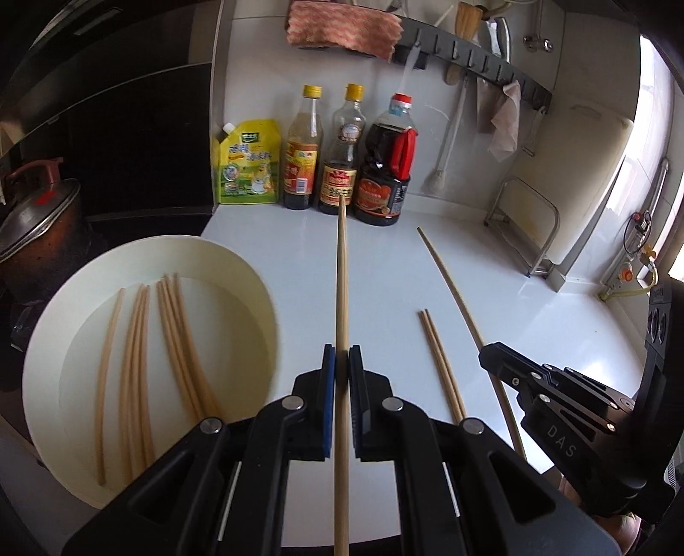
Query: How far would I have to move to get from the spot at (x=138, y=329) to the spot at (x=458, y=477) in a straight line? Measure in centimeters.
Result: about 30.0 cm
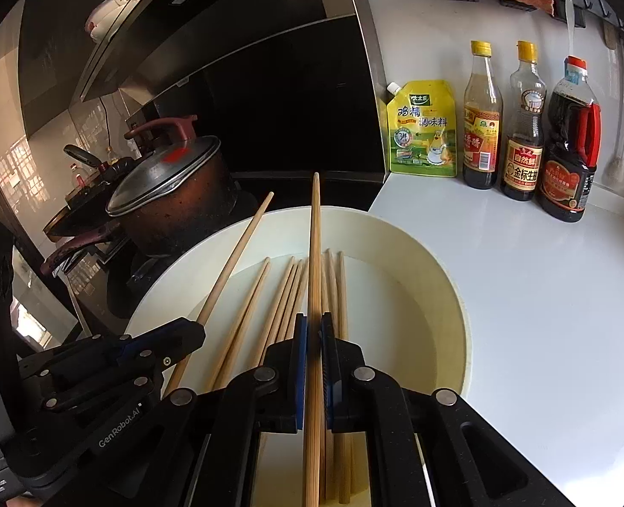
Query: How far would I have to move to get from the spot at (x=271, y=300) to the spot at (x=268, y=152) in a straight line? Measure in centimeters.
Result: about 37.7 cm
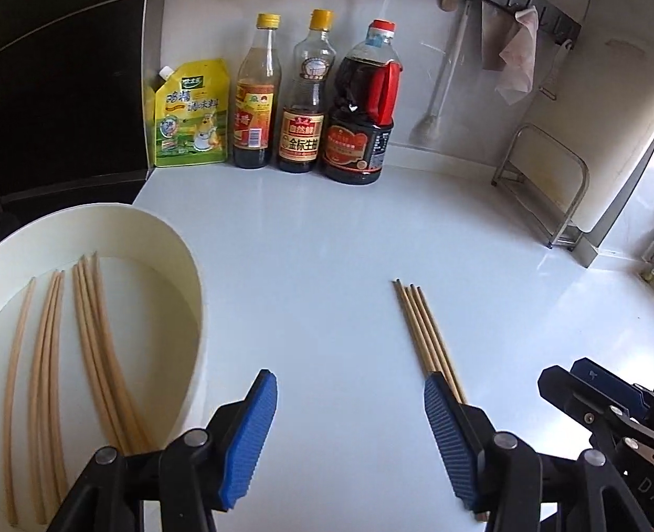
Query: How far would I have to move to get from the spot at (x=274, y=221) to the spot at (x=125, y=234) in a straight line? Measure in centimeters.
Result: about 18.2 cm
